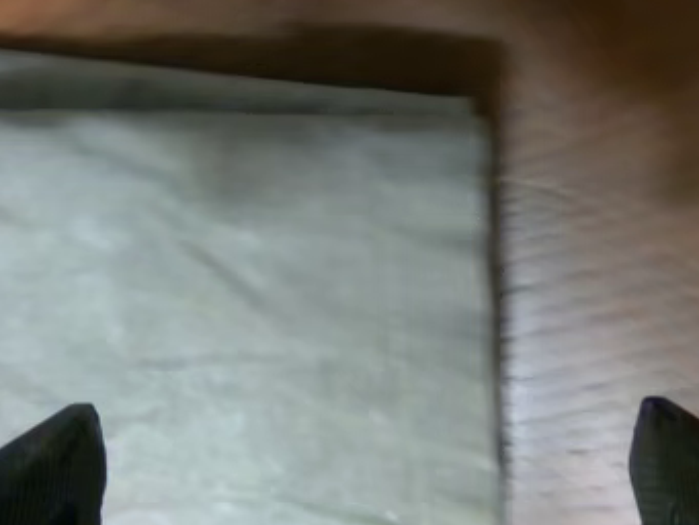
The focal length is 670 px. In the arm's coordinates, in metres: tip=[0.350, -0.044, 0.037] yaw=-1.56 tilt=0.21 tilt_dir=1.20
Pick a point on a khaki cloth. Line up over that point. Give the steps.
Khaki cloth: pixel (124, 275)
Going straight down, the gripper lands at: (408, 297)
Offset right in the image ≈ -0.066 m
Offset up in the image ≈ -0.001 m
Image right, in the arm's axes = (cos(yaw), sin(yaw)) = (cos(-1.56), sin(-1.56)) = (0.011, -1.000)
Image up, in the arm's axes = (-sin(yaw), cos(yaw)) = (1.000, 0.011)
Move = offset right × image right + offset up × image up = -0.066 × (0.011, -1.000) + (-0.001) × (1.000, 0.011) = (-0.002, 0.066) m
New position = tip + move = (0.350, -0.044) + (-0.002, 0.066) = (0.348, 0.022) m
Distance to move = √((-0.002)² + 0.066²) = 0.066 m
Lined up before the move (within 0.02 m)? 0.066 ≥ 0.02, so no
